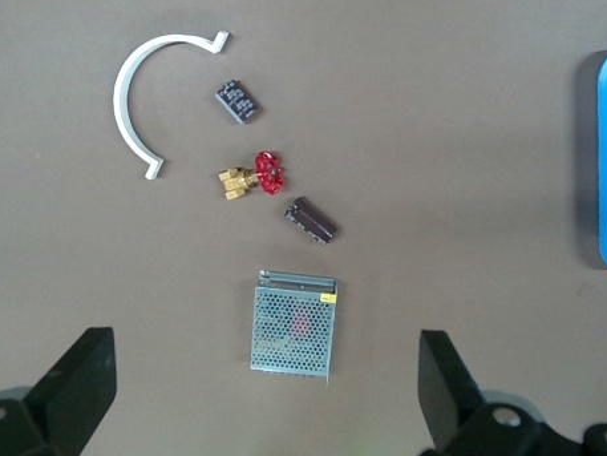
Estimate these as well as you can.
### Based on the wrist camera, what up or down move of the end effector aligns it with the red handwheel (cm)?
up: 1.4 cm

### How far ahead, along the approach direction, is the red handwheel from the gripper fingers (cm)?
~43.7 cm

